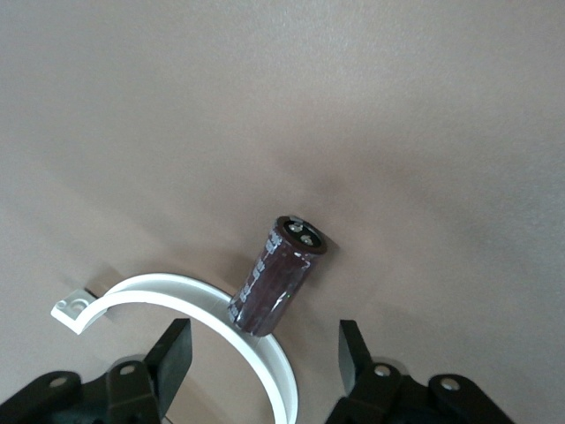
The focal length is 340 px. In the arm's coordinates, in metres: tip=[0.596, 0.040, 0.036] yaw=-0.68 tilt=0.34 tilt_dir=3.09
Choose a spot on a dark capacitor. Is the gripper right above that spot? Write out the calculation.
Dark capacitor: at (277, 276)
Spot straight below the gripper: (274, 325)
Gap right in the picture: about 0.004 m
Gap up in the picture: about 0.032 m
Picture right, in the arm's axes = (cos(yaw), sin(yaw)) = (cos(-0.68), sin(-0.68)) = (0.778, -0.629)
Picture up, in the arm's axes = (-sin(yaw), cos(yaw)) = (0.629, 0.778)
Move = gap right * picture right + gap up * picture up = 0.004 * (0.778, -0.629) + 0.032 * (0.629, 0.778) = (0.023, 0.022) m
New position = tip + move = (0.596, 0.040) + (0.023, 0.022) = (0.619, 0.062) m
Distance to move = sqrt(0.023^2 + 0.022^2) = 0.032 m
Lined up (within 0.02 m)? 0.032 >= 0.02, so no
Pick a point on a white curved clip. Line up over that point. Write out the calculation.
White curved clip: at (208, 305)
Spot straight below the gripper: (274, 325)
Gap right in the picture: about -0.042 m
Gap up in the picture: about 0.001 m
Picture right, in the arm's axes = (cos(yaw), sin(yaw)) = (cos(-0.68), sin(-0.68)) = (0.778, -0.629)
Picture up, in the arm's axes = (-sin(yaw), cos(yaw)) = (0.629, 0.778)
Move = gap right * picture right + gap up * picture up = -0.042 * (0.778, -0.629) + 0.001 * (0.629, 0.778) = (-0.032, 0.027) m
New position = tip + move = (0.596, 0.040) + (-0.032, 0.027) = (0.564, 0.067) m
Distance to move = sqrt((-0.032)^2 + 0.027^2) = 0.042 m
Lined up before the move (within 0.02 m)? 0.042 >= 0.02, so no
